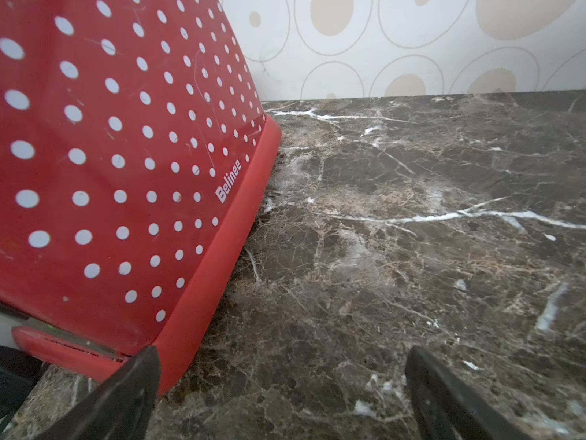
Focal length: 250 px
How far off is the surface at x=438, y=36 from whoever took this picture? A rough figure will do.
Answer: 335mm
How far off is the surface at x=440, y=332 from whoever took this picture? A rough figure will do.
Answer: 164mm
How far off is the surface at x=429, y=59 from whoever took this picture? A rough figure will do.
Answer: 355mm
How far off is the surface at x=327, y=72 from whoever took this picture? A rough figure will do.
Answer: 391mm
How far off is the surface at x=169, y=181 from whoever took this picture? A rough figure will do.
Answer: 144mm
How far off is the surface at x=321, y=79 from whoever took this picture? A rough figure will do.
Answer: 400mm
